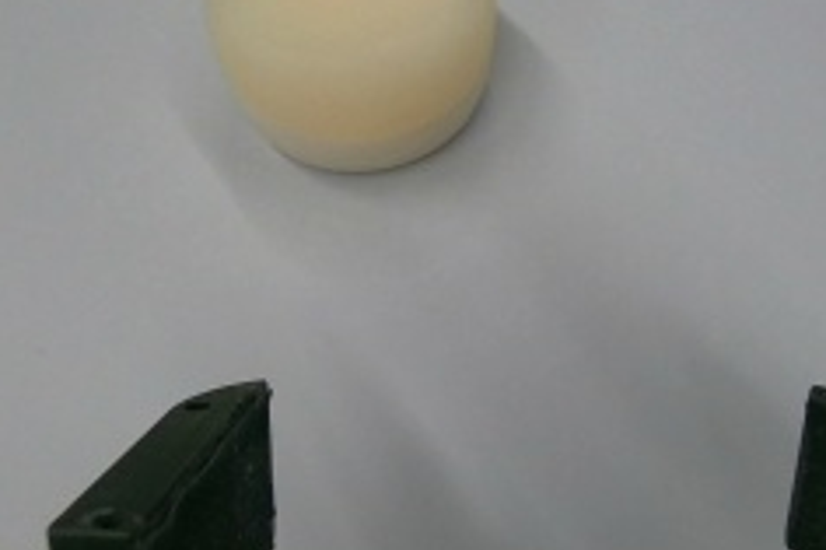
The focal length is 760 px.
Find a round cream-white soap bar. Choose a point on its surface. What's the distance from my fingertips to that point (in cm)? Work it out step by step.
Where the fingertips would meet: pixel (517, 415), depth ≈ 11.2 cm
Round cream-white soap bar: pixel (351, 29), depth ≈ 15.4 cm
Ahead = object depth − fingertip depth = 15.4 − 11.2 = 4.2 cm
Right of the fingertips ≈ -3.0 cm
Down from the fingertips ≈ -7.6 cm
Straight-line distance = √(ahead² + right² + down²) = √(4.2² + (-3.0)² + (-7.6)²) = 9.2 cm
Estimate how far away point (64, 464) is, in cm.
15.9
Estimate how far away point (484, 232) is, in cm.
17.7
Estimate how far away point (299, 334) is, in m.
0.168
